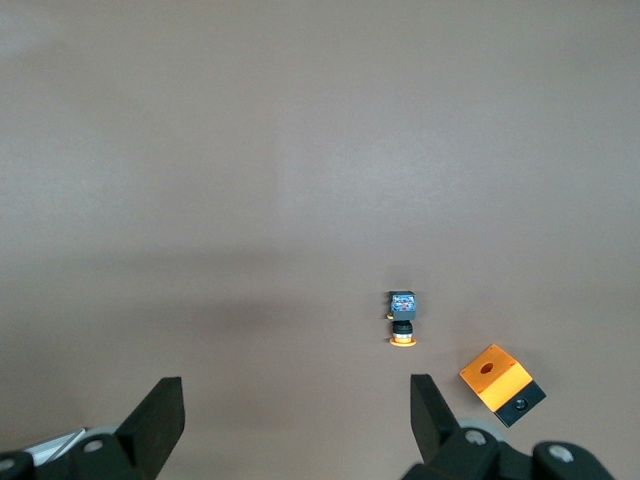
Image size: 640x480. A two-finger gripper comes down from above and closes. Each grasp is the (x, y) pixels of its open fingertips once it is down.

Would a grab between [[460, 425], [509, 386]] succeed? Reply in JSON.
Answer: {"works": false, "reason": "finger_hits_object"}

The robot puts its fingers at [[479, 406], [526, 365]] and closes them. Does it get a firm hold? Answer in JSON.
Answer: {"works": true}

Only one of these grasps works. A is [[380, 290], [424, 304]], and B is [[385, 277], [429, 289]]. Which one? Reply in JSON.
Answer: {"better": "A", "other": "misses"}

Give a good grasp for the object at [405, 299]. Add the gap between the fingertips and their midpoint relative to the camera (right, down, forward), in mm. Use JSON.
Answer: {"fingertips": [[382, 304], [418, 306]], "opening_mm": 54, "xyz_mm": [117, 95, 579]}

